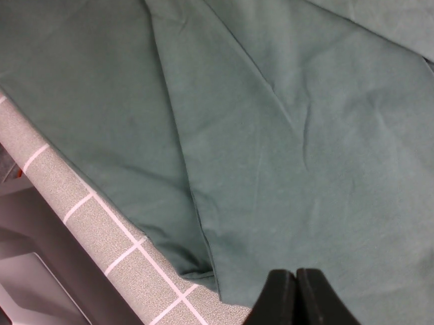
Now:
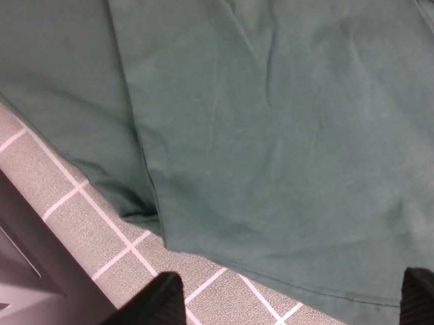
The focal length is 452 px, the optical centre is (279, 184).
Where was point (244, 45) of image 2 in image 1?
[284, 117]
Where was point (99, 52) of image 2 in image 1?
[159, 128]
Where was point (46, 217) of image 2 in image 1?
[108, 272]
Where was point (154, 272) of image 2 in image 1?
[203, 320]
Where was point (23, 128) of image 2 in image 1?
[89, 193]
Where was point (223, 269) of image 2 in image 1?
hidden
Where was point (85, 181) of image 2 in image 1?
[142, 239]
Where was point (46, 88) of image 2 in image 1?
[113, 161]
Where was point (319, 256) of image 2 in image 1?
[357, 305]
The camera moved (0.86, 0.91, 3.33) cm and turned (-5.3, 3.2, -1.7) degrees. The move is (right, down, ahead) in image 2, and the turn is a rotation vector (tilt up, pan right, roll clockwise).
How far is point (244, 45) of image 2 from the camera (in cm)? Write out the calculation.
In image 1: (284, 117)
Lens distortion: small
Corrected for the turn = (284, 117) rotated by (5.3, -3.2, 1.7) degrees = (261, 73)
Parallax in y = 73 - 45 = 28 px
Pixels from centre = 73 - 184 = -111 px
Depth = (focal length * move down - pixels from centre * move ahead) / parallax = (452 * 0.91 - (-111) * 3.33) / 28 = (411.32 - (-369.63)) / 28 = 780.95 / 28 = 27.9 cm
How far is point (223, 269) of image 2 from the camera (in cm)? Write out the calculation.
In image 1: hidden, so can't triangulate
Depth by eye ≈ 28.8 cm
